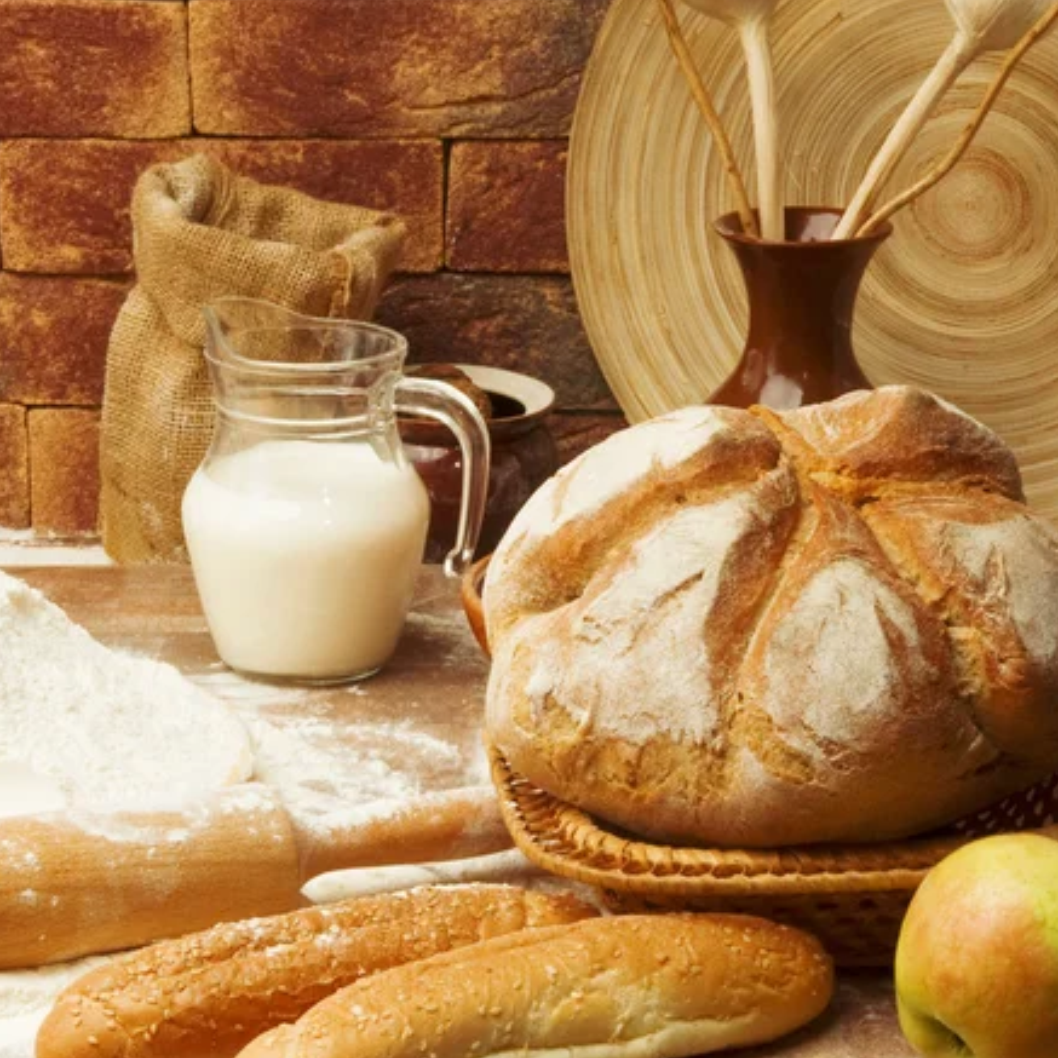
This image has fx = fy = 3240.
The wicker basket sits 3 ft from the camera.
The round bread loaf at (790, 625) lies at a distance from the point at (812, 158) of about 2 ft.
Measured from the camera, the glass pitcher is 4 ft away.
The baguette at (526, 1018) sits 3 ft from the camera.
The estimated depth of the brick at (105, 175) from the camera is 6 ft.
